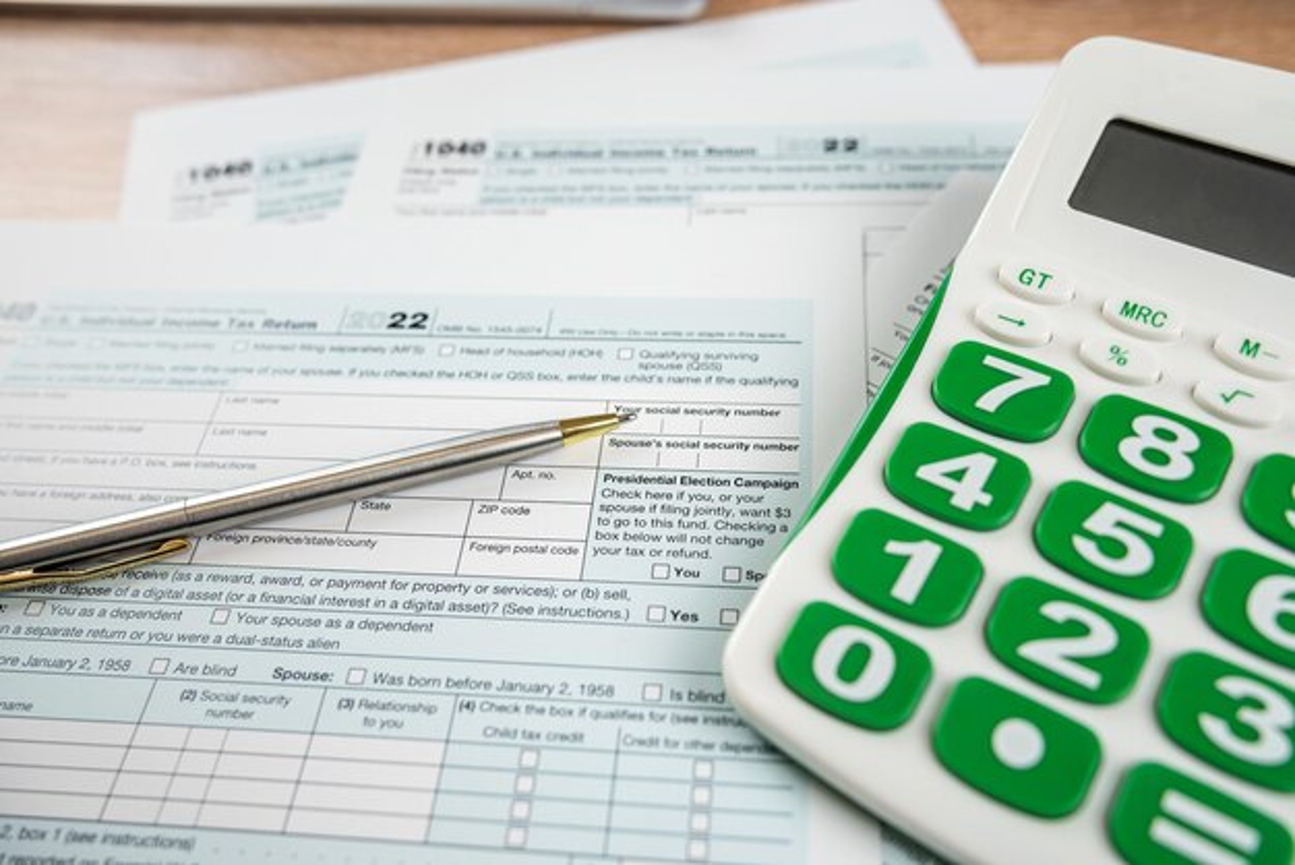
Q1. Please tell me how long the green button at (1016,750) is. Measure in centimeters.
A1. 2.2

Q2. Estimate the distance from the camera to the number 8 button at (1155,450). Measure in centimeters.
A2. 23.5

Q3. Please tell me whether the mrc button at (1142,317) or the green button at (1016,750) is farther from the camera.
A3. mrc button

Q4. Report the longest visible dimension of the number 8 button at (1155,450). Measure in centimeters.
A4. 2.2

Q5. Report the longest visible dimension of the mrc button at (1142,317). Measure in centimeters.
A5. 1.3

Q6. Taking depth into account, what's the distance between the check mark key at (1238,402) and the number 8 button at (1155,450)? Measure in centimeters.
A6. 1.6

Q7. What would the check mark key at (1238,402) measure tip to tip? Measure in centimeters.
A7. 1.3

